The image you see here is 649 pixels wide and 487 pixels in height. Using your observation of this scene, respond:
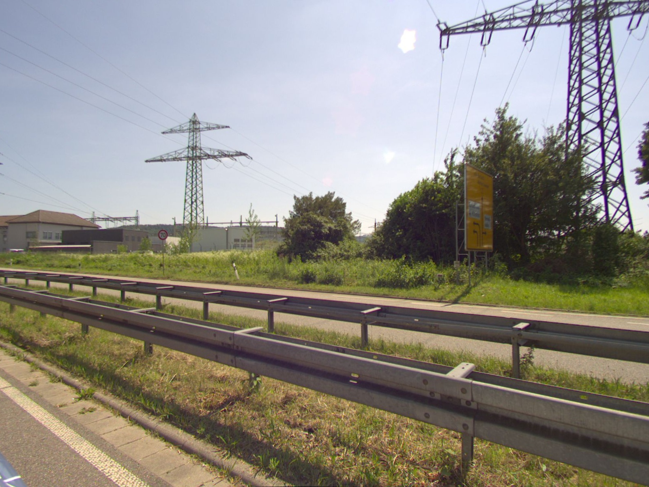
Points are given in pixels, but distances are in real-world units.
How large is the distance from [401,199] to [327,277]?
34.8 feet

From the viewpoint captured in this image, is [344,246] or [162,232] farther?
[344,246]

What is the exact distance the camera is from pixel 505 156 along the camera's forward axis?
2363cm

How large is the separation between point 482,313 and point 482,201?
718 centimetres

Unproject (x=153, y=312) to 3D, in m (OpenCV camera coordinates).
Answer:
(-3.97, 1.56, 9.20)

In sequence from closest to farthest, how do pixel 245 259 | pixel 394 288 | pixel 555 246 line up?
1. pixel 394 288
2. pixel 555 246
3. pixel 245 259

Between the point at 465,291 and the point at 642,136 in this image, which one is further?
the point at 642,136

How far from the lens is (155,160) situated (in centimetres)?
6631

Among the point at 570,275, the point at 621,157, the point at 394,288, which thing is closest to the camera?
the point at 394,288

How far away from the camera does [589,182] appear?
21120mm

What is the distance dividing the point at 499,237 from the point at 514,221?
1701 mm

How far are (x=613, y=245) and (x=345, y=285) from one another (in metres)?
13.1

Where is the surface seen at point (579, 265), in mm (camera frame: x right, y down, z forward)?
(12439, 1056, 20656)

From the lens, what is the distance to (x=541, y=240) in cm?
2368

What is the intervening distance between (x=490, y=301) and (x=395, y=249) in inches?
469

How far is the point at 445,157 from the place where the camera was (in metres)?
23.8

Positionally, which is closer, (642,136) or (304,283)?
(304,283)

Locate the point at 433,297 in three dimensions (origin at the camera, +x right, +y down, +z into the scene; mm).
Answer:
(4121, 1990, 15680)

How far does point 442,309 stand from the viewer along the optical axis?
12955 millimetres

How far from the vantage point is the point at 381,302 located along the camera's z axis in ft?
49.1

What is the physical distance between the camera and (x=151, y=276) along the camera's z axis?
2886 cm

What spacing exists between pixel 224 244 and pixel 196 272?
1495cm

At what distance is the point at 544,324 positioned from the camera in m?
9.96
